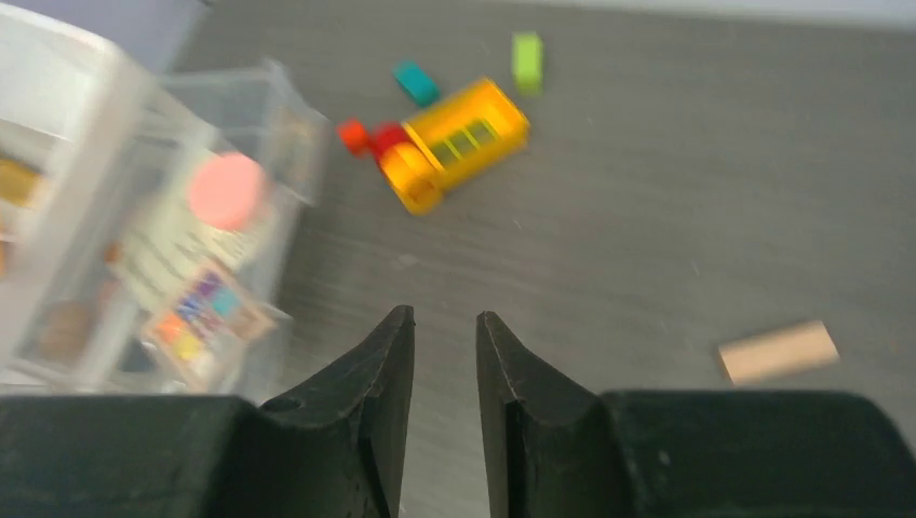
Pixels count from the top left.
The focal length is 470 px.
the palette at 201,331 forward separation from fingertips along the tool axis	81 mm
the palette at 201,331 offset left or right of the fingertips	left 162 mm
